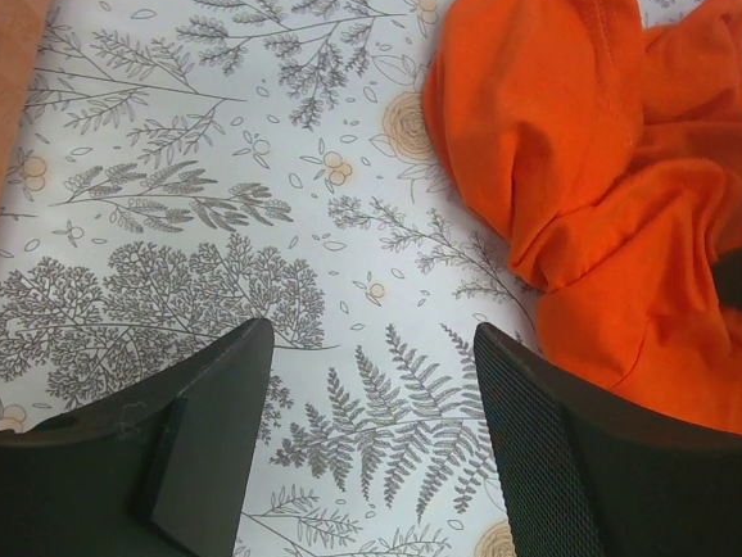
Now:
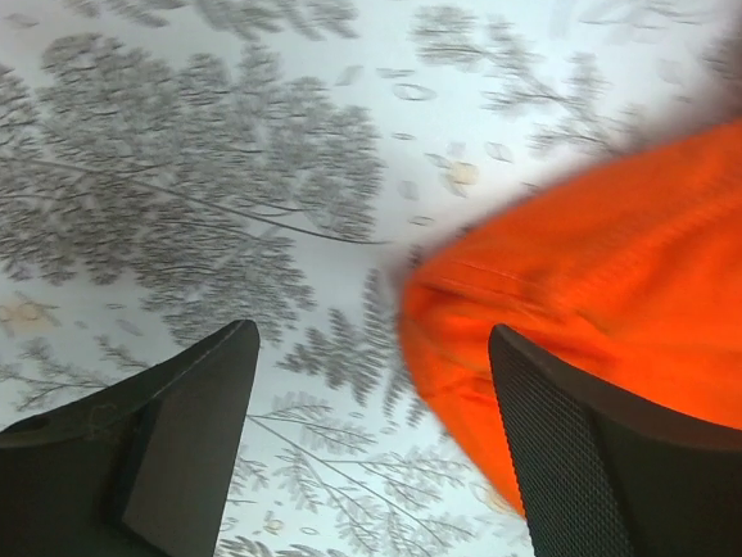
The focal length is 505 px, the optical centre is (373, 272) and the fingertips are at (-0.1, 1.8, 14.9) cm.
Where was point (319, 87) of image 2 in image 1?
[275, 252]
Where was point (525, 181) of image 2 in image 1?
[420, 289]
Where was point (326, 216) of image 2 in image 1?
[291, 333]
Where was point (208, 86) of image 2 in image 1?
[207, 261]
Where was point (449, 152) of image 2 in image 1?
[364, 278]
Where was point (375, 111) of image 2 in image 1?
[311, 260]
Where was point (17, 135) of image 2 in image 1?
[87, 308]
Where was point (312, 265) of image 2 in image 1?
[286, 371]
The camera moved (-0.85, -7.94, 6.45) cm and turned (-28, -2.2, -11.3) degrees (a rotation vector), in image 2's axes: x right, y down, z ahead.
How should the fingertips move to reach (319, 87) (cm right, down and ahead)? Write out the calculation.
Same point in image 1: (275, 252)
Lens distortion: small
Corrected for the turn = (275, 252) rotated by (28, 2.2, 11.3) degrees = (315, -41)
Disparity in y = -41 - 87 = -128 px
Pixels from centre = -41 - 272 = -313 px
Depth = (focal length × move down - pixels from centre × move ahead) / disparity = (505 × (-7.94) - (-313) × 6.45) / (-128) = (-4009.7 - (-2018.85)) / (-128) = -1990.85 / (-128) = 15.6 cm
Right of the camera = (x - centre x) × depth / focal length = (319 - 373) × 15.6 / 505 = -1.7 cm
Down from the camera = (y - centre y) × depth / focal length = (87 - 272) × 15.6 / 505 = -5.7 cm
From the fingertips = (right, down, depth) - fingertips = (-1.7, -5.7, 15.6) - (-0.1, 1.8, 14.9) = (-1.6, -7.5, 0.7) cm
Would closing now pinch that exact spot? no
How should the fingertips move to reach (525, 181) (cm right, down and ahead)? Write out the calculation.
Same point in image 1: (420, 289)
Lens distortion: small
Corrected for the turn = (420, 289) rotated by (28, 2.2, 11.3) degrees = (468, 39)
Disparity in y = 39 - 181 = -142 px
Pixels from centre = 39 - 272 = -233 px
Depth = (focal length × move down - pixels from centre × move ahead) / disparity = (505 × (-7.94) - (-233) × 6.45) / (-142) = (-4009.7 - (-1502.85)) / (-142) = -2506.85 / (-142) = 17.7 cm
Right of the camera = (x - centre x) × depth / focal length = (525 - 373) × 17.7 / 505 = 5.3 cm
Down from the camera = (y - centre y) × depth / focal length = (181 - 272) × 17.7 / 505 = -3.2 cm
From the fingertips = (right, down, depth) - fingertips = (5.3, -3.2, 17.7) - (-0.1, 1.8, 14.9) = (5.4, -5.0, 2.8) cm
Would closing now pinch that exact spot? no
